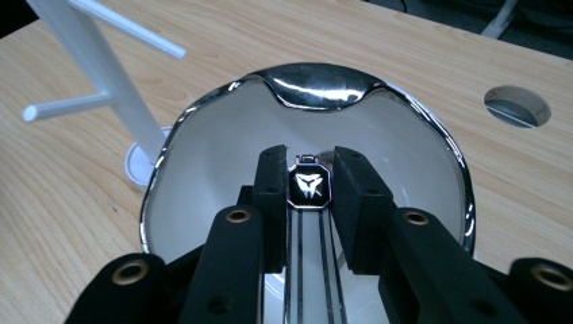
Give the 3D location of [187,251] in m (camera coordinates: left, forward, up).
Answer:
(0.046, 0.138, -0.042)

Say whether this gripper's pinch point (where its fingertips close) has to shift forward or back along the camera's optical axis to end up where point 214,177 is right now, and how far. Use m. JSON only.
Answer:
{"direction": "forward", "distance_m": 0.057}

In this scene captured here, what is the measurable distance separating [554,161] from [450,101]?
0.09m

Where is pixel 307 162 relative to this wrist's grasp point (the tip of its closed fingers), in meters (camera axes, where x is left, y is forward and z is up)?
(0.000, 0.008, 0.006)

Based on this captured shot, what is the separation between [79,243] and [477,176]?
0.963 ft

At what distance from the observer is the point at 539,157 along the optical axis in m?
0.22

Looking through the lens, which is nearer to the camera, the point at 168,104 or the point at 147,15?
the point at 168,104

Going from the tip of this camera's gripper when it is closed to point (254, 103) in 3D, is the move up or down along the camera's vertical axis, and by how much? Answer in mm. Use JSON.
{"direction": "up", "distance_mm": 36}

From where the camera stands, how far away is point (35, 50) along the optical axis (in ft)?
1.16

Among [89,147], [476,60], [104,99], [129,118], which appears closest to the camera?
[104,99]

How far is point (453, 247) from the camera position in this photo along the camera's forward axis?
61 mm

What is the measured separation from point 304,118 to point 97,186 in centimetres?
18.2

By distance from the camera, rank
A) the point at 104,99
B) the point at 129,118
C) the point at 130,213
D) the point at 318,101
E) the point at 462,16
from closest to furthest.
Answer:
the point at 318,101, the point at 104,99, the point at 129,118, the point at 130,213, the point at 462,16

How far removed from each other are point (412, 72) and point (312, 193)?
22.7 cm

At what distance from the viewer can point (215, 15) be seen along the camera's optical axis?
363mm

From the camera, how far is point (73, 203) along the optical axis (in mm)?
229

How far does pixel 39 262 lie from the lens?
0.20m

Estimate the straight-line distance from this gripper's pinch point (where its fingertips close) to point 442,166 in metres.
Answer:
0.05

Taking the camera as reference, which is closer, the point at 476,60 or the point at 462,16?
the point at 476,60

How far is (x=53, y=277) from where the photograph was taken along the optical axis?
7.78 inches

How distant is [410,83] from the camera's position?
0.27 metres

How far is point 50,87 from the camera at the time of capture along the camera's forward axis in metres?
0.31

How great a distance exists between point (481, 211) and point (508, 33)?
5.026 ft

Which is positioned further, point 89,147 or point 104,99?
point 89,147

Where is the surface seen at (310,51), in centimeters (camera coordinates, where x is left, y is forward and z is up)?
(-2.5, 30.9, 11.6)

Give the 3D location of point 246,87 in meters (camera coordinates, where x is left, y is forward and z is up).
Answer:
(0.017, 0.128, 0.033)

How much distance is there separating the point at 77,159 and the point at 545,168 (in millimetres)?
373
